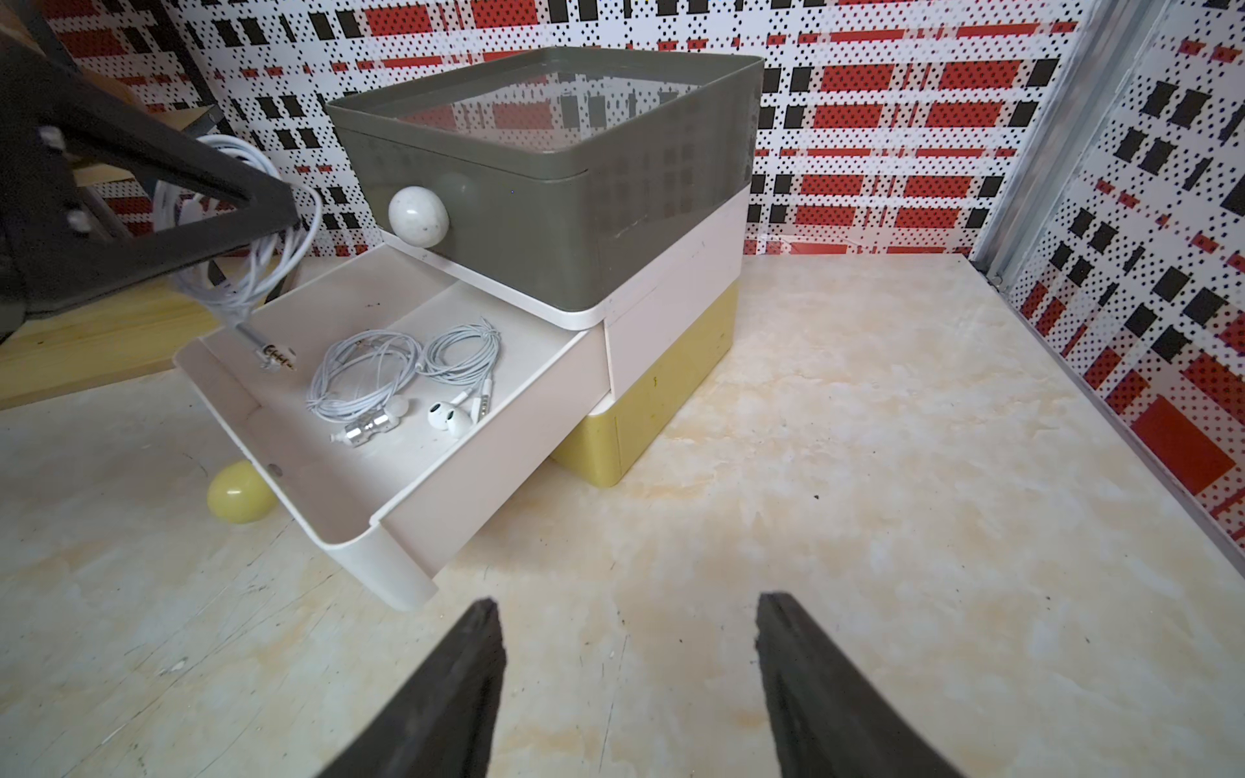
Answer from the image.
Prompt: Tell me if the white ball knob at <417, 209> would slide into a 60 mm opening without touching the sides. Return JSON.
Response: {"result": true}

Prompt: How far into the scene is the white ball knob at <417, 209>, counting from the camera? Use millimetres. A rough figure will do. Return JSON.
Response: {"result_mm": 223}

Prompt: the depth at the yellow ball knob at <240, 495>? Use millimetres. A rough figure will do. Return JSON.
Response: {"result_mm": 206}

